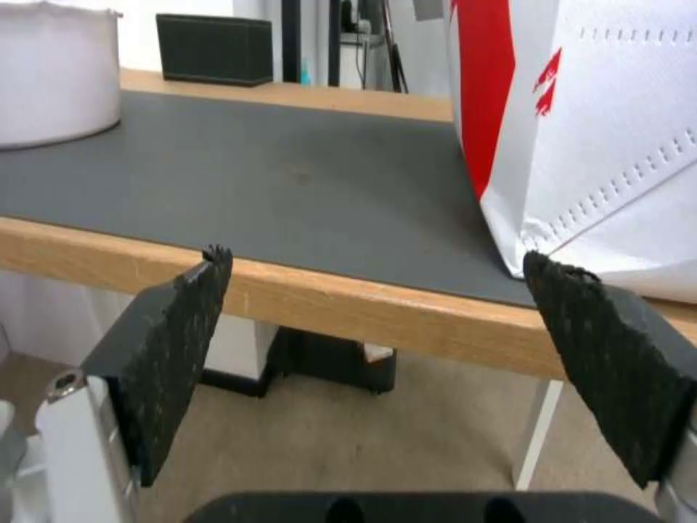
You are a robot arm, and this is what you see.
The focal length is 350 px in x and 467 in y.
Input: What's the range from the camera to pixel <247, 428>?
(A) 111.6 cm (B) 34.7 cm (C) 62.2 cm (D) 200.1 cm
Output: A
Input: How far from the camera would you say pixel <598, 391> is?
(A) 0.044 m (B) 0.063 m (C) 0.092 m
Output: C
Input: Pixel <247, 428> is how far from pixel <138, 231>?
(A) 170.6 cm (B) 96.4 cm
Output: B
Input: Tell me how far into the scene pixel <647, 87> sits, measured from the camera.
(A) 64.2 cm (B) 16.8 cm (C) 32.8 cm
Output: B
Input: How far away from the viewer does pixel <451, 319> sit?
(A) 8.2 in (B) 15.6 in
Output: A
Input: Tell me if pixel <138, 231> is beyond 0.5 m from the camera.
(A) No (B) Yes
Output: A
